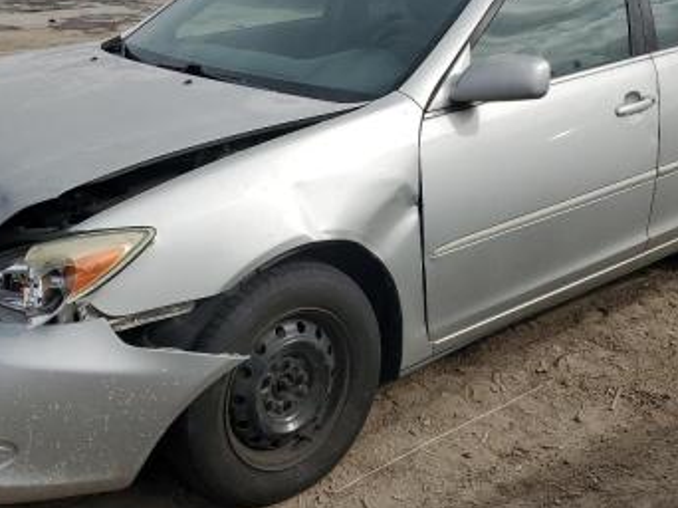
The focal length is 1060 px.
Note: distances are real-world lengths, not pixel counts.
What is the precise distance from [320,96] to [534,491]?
4.54 feet

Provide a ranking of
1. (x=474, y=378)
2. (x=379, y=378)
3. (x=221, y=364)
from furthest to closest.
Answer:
(x=474, y=378) > (x=379, y=378) > (x=221, y=364)

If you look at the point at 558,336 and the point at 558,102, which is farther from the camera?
the point at 558,336

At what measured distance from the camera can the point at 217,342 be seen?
2.79 m

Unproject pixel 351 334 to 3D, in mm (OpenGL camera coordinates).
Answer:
(38, -234, -3146)

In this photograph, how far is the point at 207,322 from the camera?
279 centimetres

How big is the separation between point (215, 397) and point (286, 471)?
1.35ft

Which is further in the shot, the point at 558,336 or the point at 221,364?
the point at 558,336

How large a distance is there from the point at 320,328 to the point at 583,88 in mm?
1377

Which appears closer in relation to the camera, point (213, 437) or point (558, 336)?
point (213, 437)

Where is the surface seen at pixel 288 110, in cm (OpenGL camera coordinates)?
(-15, 44, -323)

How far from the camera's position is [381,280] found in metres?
3.24

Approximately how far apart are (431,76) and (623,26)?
1.06 m

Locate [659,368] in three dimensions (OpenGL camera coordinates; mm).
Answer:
(1219, -431, -4101)

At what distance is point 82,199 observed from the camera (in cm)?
282

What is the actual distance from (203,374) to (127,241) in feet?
1.30

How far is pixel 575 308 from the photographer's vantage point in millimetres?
4614

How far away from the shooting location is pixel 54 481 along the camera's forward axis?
8.90 feet

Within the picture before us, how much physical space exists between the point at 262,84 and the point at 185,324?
106 centimetres

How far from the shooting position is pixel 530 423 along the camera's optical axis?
3.67 m

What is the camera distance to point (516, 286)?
366 cm

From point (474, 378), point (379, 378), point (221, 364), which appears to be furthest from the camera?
point (474, 378)

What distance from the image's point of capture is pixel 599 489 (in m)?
3.31
